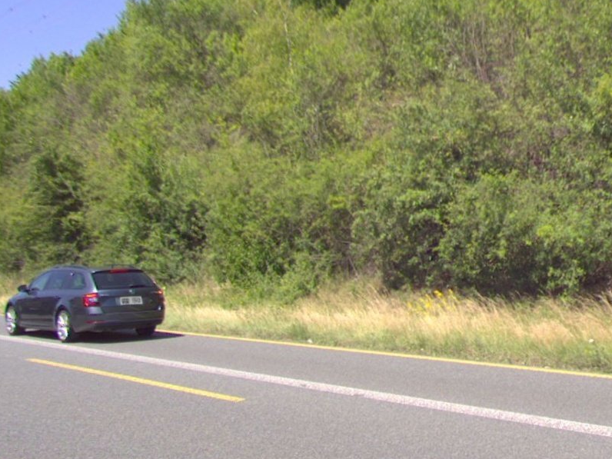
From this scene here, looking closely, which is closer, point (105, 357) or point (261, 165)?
point (105, 357)

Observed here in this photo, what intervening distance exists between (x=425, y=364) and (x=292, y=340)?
460 cm

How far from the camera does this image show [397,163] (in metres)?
19.5

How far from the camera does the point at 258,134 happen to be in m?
26.4

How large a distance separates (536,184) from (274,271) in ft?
25.8

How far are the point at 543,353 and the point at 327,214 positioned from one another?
9388 millimetres

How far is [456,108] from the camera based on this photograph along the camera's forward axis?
53.9 feet

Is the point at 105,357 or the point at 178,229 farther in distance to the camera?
the point at 178,229

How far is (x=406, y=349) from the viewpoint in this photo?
41.8ft

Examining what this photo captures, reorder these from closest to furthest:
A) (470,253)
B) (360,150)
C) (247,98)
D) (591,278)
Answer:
(591,278)
(470,253)
(360,150)
(247,98)

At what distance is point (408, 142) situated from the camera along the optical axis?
61.3 feet

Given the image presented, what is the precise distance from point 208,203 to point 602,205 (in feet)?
51.5

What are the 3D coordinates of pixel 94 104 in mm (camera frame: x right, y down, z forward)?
(-11258, -6620, 45745)

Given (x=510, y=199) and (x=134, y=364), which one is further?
(x=510, y=199)

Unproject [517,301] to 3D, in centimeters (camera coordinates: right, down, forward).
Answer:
(422, 140, 1494)

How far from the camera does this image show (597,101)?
13900mm

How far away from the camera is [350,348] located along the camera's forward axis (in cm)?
1356

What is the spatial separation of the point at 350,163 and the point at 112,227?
1058 cm

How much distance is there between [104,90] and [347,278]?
30900mm

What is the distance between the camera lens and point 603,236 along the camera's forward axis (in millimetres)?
12983

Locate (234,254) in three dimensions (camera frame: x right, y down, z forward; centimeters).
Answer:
(-191, 71, 2231)

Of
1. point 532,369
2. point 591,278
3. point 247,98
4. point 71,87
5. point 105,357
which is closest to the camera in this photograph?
point 532,369

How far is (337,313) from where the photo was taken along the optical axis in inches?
643
